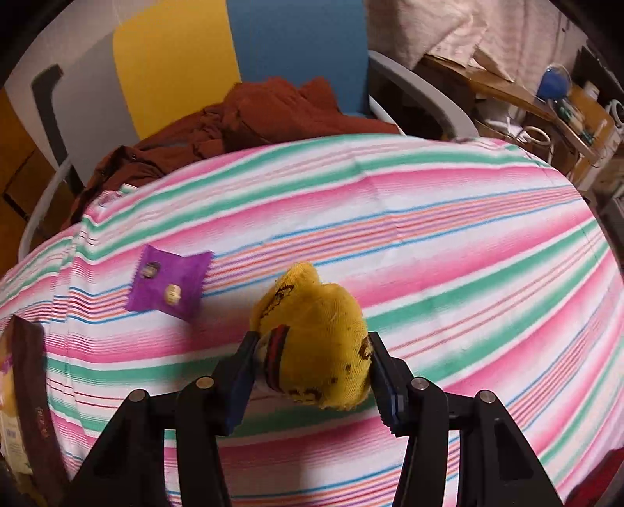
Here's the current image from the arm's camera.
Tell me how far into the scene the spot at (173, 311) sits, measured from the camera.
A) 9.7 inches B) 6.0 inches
B)
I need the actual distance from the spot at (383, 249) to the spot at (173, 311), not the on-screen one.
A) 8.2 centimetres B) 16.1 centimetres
B)
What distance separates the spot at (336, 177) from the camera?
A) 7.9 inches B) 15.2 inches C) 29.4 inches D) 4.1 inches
A)
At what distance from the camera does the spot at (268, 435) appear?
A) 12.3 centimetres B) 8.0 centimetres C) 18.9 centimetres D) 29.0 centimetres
A)
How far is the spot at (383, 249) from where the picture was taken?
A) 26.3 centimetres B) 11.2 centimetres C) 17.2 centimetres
C)
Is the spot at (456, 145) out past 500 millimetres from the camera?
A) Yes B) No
B)
